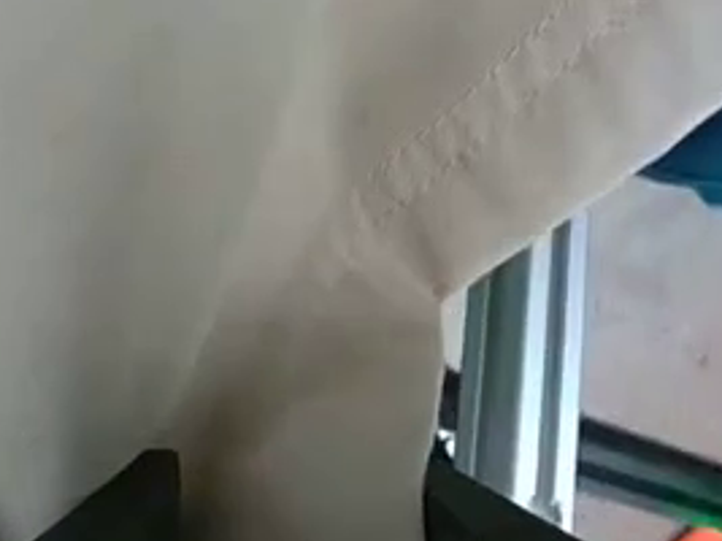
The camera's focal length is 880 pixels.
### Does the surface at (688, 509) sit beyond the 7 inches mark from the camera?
Yes

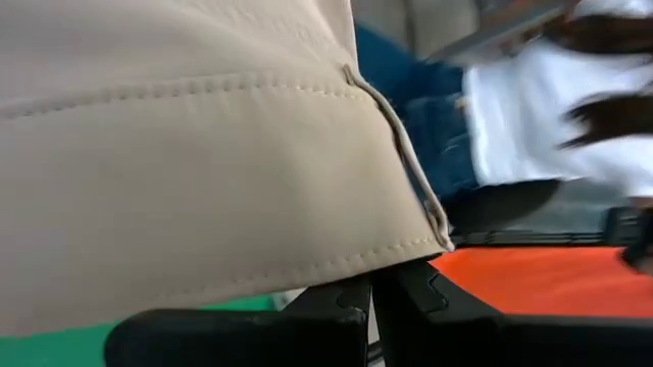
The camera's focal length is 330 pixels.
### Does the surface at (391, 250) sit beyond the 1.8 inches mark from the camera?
Yes

